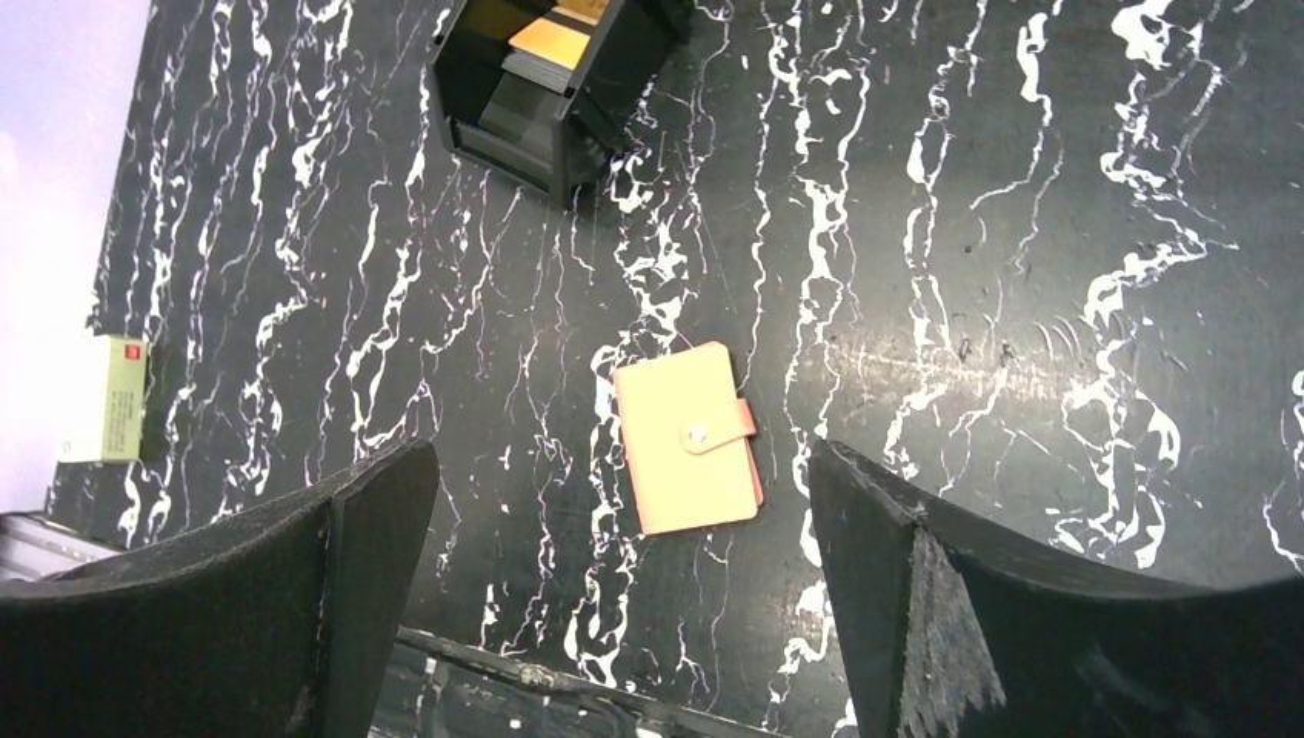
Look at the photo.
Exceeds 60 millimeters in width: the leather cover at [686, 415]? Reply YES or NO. YES
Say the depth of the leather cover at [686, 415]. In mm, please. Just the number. 404
